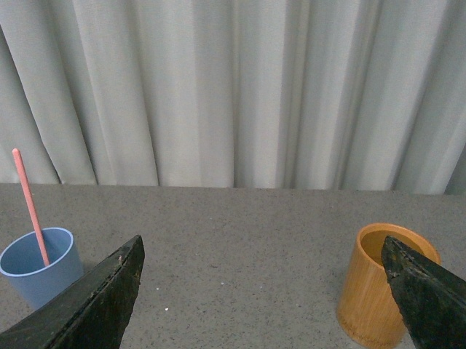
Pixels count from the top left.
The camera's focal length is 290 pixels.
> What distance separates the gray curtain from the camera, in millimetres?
Its depth is about 590 mm.
